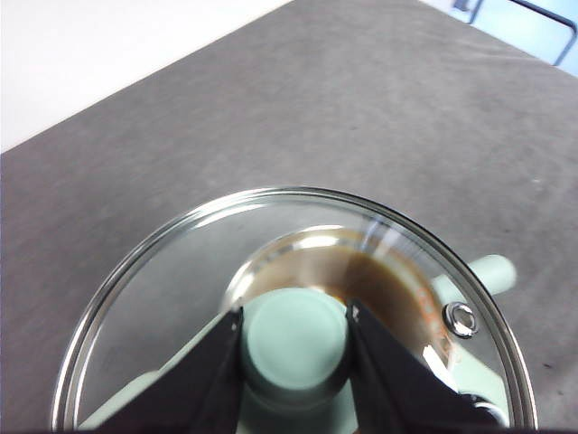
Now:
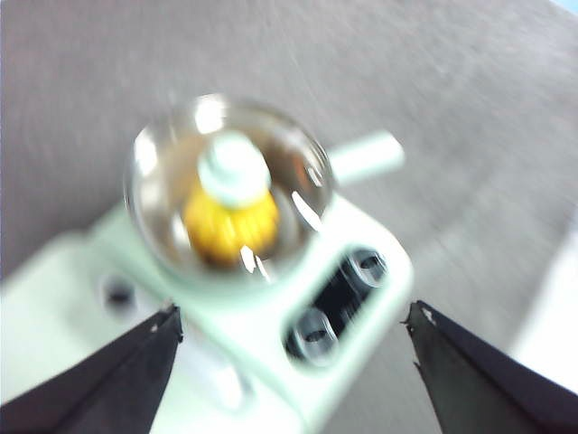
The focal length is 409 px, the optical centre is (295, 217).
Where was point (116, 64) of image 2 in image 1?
[204, 164]
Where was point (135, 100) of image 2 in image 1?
hidden
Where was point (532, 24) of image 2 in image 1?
out of view
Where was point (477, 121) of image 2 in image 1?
out of view
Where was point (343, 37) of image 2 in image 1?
[429, 144]
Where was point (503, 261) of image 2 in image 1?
out of view
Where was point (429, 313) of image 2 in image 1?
on the gripper
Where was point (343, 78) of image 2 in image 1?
[430, 185]
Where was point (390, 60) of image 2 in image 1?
[480, 168]
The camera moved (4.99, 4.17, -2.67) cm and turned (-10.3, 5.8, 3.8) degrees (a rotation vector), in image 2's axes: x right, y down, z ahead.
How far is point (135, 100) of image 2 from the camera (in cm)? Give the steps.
In image 1: hidden, so can't triangulate
Depth by eye ≈ 50.0 cm
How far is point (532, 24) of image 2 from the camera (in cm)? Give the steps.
In image 1: out of view, so can't triangulate
Depth by eye ≈ 64.9 cm
